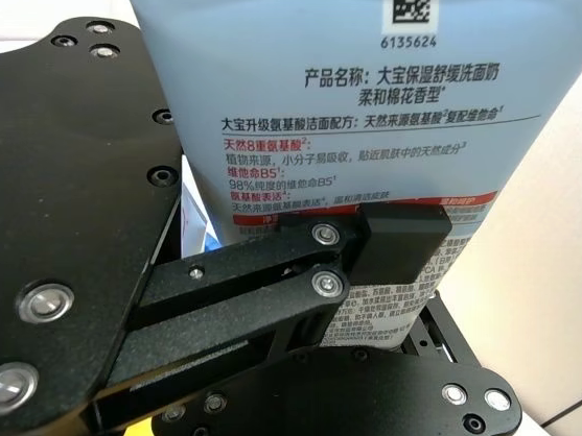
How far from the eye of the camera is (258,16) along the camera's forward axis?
54 mm

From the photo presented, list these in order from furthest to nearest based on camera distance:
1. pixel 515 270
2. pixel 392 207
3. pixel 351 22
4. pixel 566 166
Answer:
pixel 515 270
pixel 566 166
pixel 392 207
pixel 351 22

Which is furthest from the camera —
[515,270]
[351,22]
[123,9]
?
[123,9]

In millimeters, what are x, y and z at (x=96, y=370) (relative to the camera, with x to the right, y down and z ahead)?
(-29, 23, 62)

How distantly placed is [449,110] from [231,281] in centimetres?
4.9

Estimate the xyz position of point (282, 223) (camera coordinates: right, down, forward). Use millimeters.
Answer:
(-2, 1, 78)

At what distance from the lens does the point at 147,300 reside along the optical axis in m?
0.073

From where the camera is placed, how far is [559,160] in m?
0.358

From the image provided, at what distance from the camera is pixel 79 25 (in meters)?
0.110

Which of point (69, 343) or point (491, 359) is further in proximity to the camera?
point (491, 359)

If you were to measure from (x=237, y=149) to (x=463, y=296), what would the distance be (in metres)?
0.469

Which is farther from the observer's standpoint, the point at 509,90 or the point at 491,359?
the point at 491,359

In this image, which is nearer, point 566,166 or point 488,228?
point 566,166

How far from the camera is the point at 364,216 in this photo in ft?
0.257

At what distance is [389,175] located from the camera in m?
0.074

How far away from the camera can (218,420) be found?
90mm

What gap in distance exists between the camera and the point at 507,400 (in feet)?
0.303

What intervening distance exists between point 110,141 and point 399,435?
0.288ft

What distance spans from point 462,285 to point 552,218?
0.427 ft

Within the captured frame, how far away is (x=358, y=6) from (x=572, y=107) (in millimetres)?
375

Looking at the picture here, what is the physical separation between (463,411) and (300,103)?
7.6 cm

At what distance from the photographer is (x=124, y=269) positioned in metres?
0.072

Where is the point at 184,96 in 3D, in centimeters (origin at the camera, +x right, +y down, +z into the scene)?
(-1.6, -1.8, 6.2)
